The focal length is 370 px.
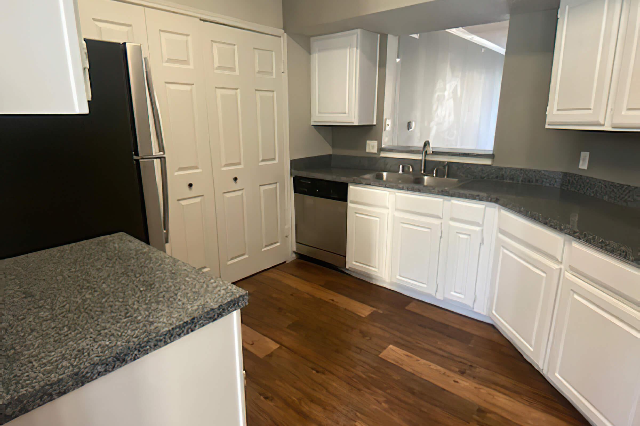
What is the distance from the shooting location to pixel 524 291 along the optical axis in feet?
6.70

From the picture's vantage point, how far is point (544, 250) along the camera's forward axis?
1857mm

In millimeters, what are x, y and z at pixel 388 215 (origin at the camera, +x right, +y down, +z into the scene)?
(523, 19, 2836)

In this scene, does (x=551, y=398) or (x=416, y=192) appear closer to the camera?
(x=551, y=398)

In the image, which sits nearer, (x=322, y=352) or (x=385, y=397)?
(x=385, y=397)

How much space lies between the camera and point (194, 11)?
2.50 m

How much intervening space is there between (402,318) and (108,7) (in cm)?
264

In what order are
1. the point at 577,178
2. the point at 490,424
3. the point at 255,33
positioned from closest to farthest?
the point at 490,424 → the point at 577,178 → the point at 255,33

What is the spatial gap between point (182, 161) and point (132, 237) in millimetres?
1244

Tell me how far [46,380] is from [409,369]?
1.82 meters

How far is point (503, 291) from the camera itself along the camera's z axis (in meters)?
2.25

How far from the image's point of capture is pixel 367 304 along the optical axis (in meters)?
2.78

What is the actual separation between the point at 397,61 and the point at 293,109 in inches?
41.4

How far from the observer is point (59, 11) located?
19.7 inches

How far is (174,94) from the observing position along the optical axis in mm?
2461

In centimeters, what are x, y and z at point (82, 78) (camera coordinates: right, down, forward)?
(-33, -19, 52)

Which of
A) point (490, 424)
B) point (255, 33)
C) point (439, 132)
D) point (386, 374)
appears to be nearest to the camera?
point (490, 424)

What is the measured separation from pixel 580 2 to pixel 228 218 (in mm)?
2590

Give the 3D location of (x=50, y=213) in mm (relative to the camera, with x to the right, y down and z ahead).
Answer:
(-940, 3, 1300)

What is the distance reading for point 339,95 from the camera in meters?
3.21

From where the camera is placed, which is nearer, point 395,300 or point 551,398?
point 551,398

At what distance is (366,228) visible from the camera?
2998 millimetres

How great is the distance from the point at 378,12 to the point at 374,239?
1644mm
